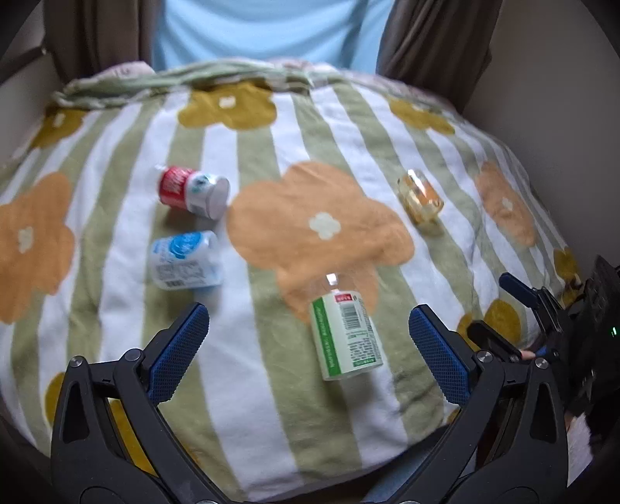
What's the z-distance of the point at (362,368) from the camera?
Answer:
8.1 in
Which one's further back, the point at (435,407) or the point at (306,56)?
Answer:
the point at (306,56)
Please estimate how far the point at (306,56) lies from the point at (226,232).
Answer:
39.1 in
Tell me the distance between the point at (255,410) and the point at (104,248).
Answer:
12.0 in
